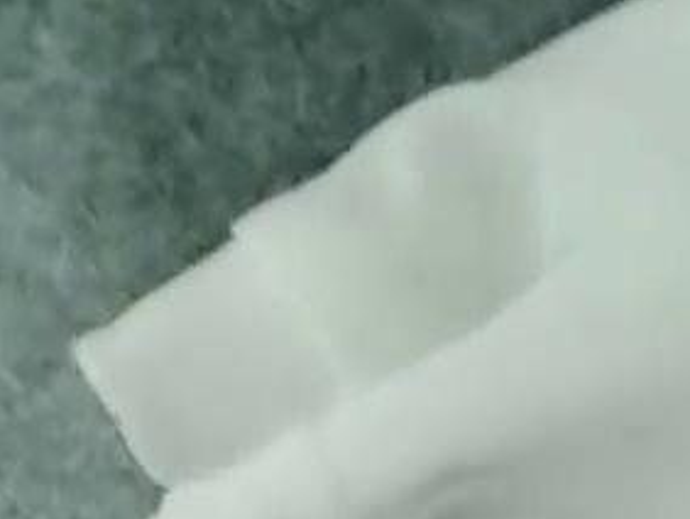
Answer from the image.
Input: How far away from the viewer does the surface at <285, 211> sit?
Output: Close to 12 centimetres.
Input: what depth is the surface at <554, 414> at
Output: Approximately 12 centimetres.
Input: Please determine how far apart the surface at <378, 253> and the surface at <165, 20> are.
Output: Looks like 3 centimetres.
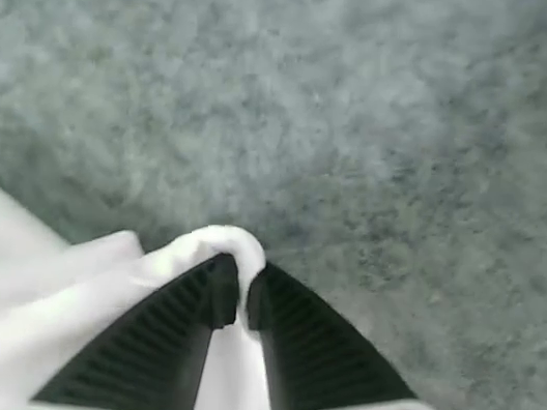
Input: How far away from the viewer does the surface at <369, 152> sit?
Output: Close to 11 centimetres.
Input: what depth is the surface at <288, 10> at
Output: Approximately 10 centimetres.
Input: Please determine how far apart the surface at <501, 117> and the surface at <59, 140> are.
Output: Looks like 11 centimetres.
